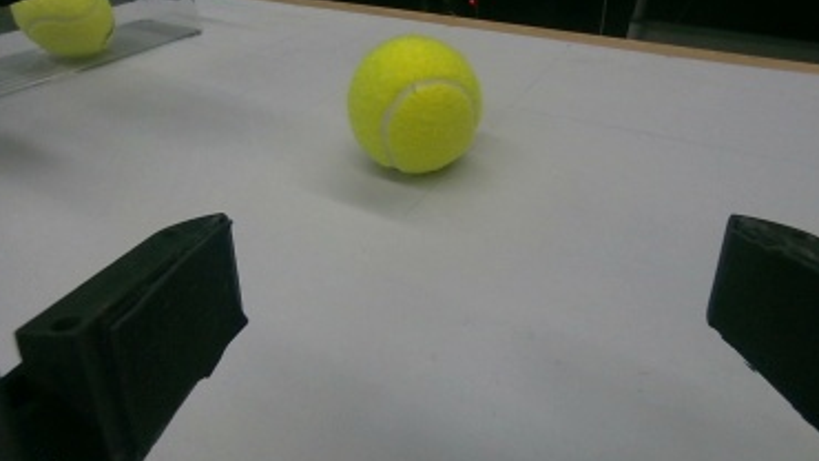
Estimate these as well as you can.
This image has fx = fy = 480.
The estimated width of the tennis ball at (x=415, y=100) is 6.3 centimetres.
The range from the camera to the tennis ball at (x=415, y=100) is 21.1 centimetres.
